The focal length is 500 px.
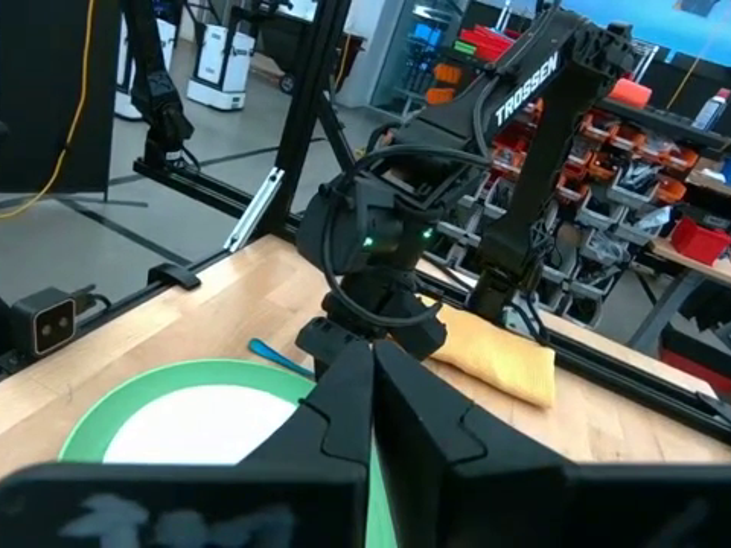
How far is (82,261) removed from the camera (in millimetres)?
1918

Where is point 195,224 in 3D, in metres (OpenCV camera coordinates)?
(-0.895, -0.260, 2.526)

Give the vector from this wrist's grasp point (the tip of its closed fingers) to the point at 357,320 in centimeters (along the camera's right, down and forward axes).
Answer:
(-0.9, 2.4, 34.6)

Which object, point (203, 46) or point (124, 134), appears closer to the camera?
point (124, 134)

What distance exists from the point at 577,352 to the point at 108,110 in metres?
2.353

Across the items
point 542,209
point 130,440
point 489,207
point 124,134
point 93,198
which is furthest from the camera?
point 124,134

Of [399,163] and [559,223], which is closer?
[399,163]

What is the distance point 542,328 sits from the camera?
29.05 inches

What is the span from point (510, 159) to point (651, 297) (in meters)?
2.091

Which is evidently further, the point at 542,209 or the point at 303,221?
the point at 542,209

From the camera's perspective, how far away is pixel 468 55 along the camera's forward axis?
247.8cm

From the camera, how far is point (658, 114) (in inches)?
80.40

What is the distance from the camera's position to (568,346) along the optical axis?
762 millimetres

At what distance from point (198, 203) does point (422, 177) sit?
8.512ft

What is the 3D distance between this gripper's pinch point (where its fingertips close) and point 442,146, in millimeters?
329

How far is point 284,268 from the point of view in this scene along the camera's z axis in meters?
0.707

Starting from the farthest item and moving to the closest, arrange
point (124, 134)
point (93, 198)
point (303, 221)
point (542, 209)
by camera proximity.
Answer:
point (124, 134)
point (93, 198)
point (542, 209)
point (303, 221)

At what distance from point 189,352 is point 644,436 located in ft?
1.848

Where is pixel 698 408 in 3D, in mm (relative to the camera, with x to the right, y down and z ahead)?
(466, 190, 734)

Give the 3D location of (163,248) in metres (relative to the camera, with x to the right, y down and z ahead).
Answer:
(-0.933, -0.116, 2.203)

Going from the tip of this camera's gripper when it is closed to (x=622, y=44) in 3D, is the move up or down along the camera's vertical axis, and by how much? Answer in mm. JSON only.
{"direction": "up", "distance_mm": 250}

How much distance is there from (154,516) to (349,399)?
4.3 centimetres

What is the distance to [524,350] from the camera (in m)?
0.673

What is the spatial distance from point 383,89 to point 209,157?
252.1cm

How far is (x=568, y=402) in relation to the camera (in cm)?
65.1

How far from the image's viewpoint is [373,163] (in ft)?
1.351

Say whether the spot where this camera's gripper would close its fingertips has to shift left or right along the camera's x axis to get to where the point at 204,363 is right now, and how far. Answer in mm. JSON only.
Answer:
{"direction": "left", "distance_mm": 142}
